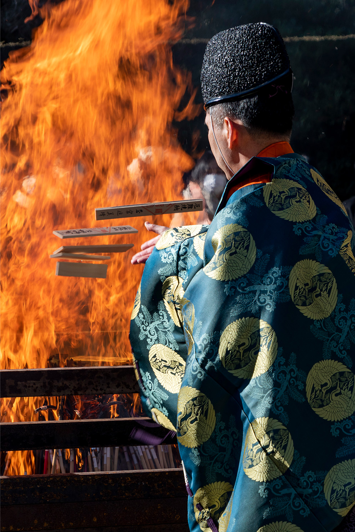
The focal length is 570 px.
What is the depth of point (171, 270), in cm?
119.5
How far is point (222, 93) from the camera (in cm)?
118.3
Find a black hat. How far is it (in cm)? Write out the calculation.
Pixel: (243, 63)
Opposite edges: (202, 86), (283, 40)
Size in the image = √((283 − 202)² + (86 − 40)²) = 93 px
Physical size ≈ 19.1 cm
Depth = focal length × physical size / size in the image = 570 × 19.1 / 93 = 117.1 cm
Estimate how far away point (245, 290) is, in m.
1.019
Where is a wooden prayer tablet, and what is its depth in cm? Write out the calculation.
Pixel: (148, 209)
Opposite edges: (95, 214), (201, 205)
Size in the image = √((201 − 95)² + (214 − 205)²) = 106 px
Physical size ≈ 28.1 cm
Depth = focal length × physical size / size in the image = 570 × 28.1 / 106 = 151.1 cm
